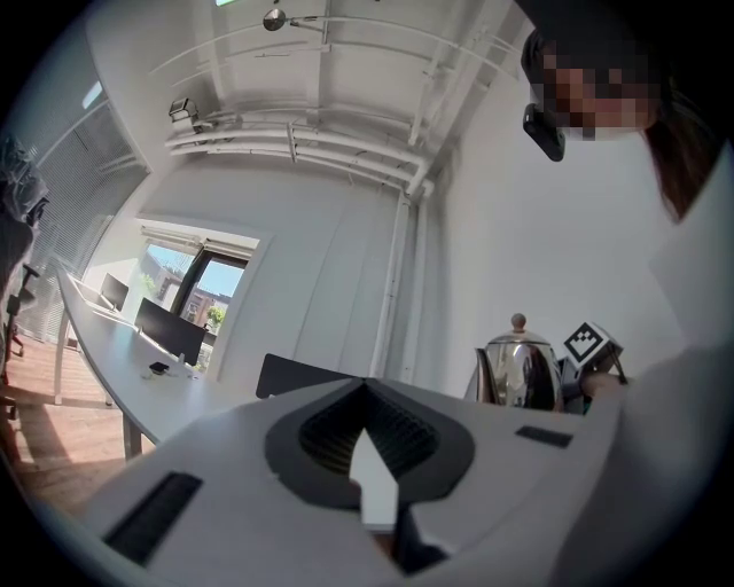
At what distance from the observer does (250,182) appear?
56.79 inches

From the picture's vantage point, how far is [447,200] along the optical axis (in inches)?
63.22

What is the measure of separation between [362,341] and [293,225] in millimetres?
1098

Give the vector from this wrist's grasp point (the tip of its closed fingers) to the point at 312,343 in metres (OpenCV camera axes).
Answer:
(-0.351, 0.276, 0.961)

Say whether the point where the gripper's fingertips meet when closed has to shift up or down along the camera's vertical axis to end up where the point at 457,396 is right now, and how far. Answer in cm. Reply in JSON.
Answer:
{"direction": "down", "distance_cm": 55.4}

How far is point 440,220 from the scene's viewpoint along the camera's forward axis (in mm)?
1688

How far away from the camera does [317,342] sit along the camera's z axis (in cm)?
107.9

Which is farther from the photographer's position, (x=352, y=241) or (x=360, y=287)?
(x=352, y=241)

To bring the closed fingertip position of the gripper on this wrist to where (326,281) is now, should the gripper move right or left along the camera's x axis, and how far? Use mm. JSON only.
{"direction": "left", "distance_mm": 291}

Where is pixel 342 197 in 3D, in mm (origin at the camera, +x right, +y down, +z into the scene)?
(-223, -922, 1540)

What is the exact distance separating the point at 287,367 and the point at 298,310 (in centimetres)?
43.9

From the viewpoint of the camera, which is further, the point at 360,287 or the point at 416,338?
the point at 360,287

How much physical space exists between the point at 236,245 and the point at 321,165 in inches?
49.56

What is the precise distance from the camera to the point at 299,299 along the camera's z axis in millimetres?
1152

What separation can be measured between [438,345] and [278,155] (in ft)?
7.695

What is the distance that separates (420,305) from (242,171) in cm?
235.6

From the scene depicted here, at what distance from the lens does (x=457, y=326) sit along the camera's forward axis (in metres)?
1.066

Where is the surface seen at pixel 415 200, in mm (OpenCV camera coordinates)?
(539, -996, 1681)

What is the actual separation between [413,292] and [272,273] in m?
1.048

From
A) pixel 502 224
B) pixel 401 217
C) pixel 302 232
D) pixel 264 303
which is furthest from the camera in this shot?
pixel 401 217

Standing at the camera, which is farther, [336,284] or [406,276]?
[406,276]

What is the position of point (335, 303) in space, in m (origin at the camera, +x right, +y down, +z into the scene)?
(-0.208, 0.073, 1.188)

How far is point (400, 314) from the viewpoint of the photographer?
1239 mm

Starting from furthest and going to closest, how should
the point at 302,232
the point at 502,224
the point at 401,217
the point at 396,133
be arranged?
the point at 396,133
the point at 401,217
the point at 302,232
the point at 502,224

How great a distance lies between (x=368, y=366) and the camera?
1084 mm

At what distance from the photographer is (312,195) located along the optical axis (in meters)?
1.493

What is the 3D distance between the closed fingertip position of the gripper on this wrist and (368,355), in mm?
1063
